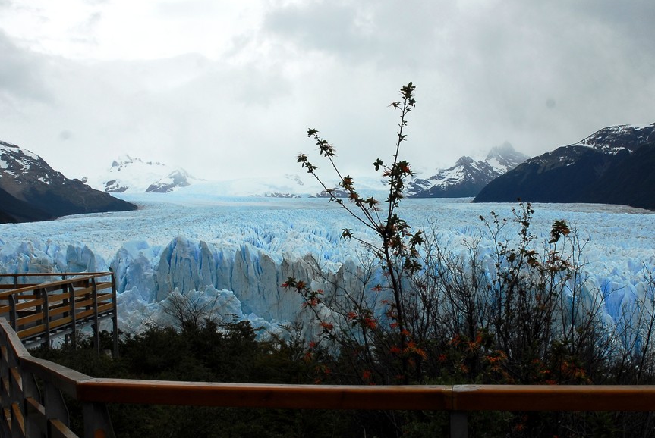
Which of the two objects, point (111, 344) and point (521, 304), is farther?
point (111, 344)

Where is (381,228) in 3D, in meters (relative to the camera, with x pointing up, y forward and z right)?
(-0.09, 6.38, 0.50)

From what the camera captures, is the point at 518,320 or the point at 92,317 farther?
the point at 92,317

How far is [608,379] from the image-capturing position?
6810mm

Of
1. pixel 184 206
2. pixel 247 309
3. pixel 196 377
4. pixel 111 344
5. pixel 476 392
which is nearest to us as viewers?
pixel 476 392

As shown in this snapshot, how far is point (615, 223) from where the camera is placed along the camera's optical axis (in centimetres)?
2397

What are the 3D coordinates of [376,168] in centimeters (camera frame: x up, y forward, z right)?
(47, 647, 47)

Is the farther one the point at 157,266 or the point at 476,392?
the point at 157,266

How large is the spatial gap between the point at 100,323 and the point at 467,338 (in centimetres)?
1388

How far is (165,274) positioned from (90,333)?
4.02 metres

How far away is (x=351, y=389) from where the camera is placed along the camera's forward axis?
6.87 ft

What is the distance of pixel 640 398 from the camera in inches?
74.2

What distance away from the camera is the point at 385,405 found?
2039 mm

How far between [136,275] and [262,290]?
4228mm

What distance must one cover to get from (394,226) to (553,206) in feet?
118

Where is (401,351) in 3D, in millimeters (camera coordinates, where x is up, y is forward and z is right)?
(-1151, 5869, 643)

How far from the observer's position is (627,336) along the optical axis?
987 centimetres

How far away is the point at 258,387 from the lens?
2.20 m

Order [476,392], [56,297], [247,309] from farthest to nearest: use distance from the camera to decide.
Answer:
[247,309], [56,297], [476,392]

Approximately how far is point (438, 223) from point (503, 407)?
81.9 ft

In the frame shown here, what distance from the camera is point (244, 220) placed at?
95.6 ft

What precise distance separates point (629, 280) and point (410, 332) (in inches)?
405

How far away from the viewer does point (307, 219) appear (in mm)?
28699
